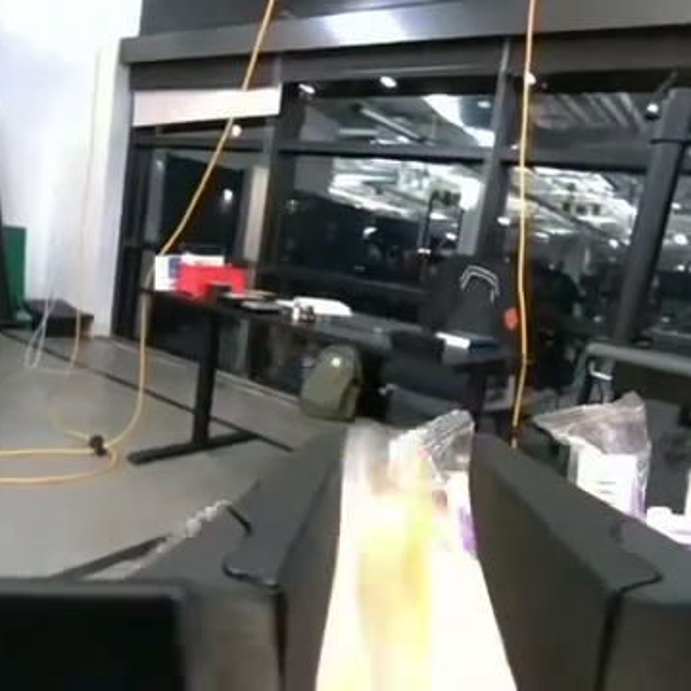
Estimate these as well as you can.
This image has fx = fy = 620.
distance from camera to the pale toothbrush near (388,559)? approximately 13.3 centimeters
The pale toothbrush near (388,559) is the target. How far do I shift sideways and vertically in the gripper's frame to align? left by 0.1 centimeters / down by 3.2 centimeters
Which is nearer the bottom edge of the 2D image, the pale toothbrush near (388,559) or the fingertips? the pale toothbrush near (388,559)
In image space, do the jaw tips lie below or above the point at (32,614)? above
